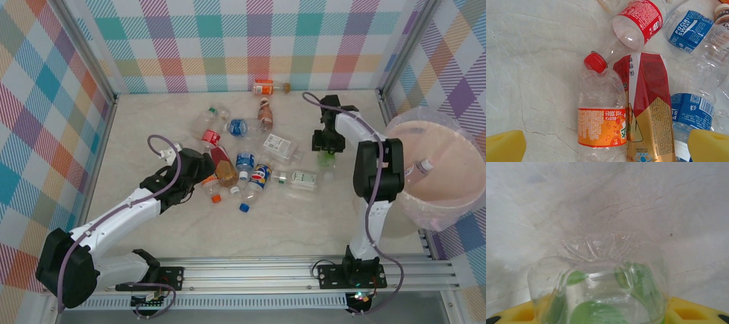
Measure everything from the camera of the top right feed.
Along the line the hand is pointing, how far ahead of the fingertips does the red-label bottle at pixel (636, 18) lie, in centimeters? Roughly 16.5 centimeters ahead of the tips.
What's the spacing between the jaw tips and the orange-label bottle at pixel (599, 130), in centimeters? About 8.6 centimeters straight-line.
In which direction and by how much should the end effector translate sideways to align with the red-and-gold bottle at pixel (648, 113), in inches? About 2.0 inches right.
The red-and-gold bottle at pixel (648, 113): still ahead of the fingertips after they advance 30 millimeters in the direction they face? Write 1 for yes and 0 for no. 1
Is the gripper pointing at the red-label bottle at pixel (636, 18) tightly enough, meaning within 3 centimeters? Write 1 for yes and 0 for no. 0
